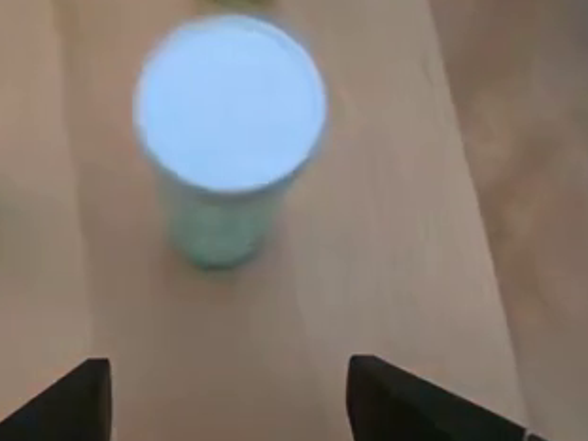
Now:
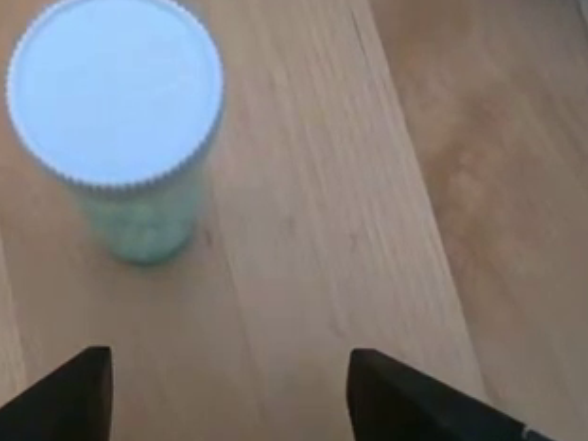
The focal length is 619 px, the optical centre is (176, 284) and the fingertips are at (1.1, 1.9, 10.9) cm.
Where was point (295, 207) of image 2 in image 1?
[358, 225]
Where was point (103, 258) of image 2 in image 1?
[175, 258]
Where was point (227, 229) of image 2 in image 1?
[294, 240]
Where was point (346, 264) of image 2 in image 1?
[402, 281]
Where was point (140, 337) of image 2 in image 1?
[201, 336]
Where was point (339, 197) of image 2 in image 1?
[399, 218]
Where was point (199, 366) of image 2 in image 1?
[254, 366]
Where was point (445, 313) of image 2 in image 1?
[492, 332]
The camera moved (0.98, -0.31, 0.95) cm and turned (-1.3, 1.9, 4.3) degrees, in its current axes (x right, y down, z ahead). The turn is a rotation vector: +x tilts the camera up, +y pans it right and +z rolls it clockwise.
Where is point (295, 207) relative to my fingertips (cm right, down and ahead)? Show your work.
Same point in image 1: (358, 225)
Lens distortion: small
Corrected for the turn = (358, 225) rotated by (1.3, -1.9, -4.3) degrees = (331, 199)
Disparity in x = 331 − 295 = 36 px
Pixels from centre = 331 − 176 = 155 px
Depth = (focal length × move right − pixels from centre × move ahead) / disparity = (619 × 0.98 − 155 × 0.95) / 36 = (606.62 − 147.25) / 36 = 459.37 / 36 = 12.8 cm
Right of the camera = (x − centre x) × depth / focal length = (295 − 176) × 12.8 / 619 = 2.5 cm
Down from the camera = (y − centre y) × depth / focal length = (207 − 284) × 12.8 / 619 = -1.6 cm
Offset = (right, down, depth) − fingertips = (2.5, -1.6, 12.8) − (1.1, 1.9, 10.9) = (1.4, -3.5, 1.9) cm
Between the fingers? no
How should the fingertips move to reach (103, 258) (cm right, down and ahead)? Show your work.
Same point in image 1: (175, 258)
Lens distortion: small
Corrected for the turn = (175, 258) rotated by (1.3, -1.9, -4.3) degrees = (152, 245)
Disparity in x = 152 − 103 = 49 px
Pixels from centre = 152 − 176 = -24 px
Depth = (focal length × move right − pixels from centre × move ahead) / disparity = (619 × 0.98 − (-24) × 0.95) / 49 = (606.62 − (-22.8)) / 49 = 629.42 / 49 = 12.8 cm
Right of the camera = (x − centre x) × depth / focal length = (103 − 176) × 12.8 / 619 = -1.5 cm
Down from the camera = (y − centre y) × depth / focal length = (258 − 284) × 12.8 / 619 = -0.5 cm
Offset = (right, down, depth) − fingertips = (-1.5, -0.5, 12.8) − (1.1, 1.9, 10.9) = (-2.6, -2.4, 1.9) cm
Between the fingers? no
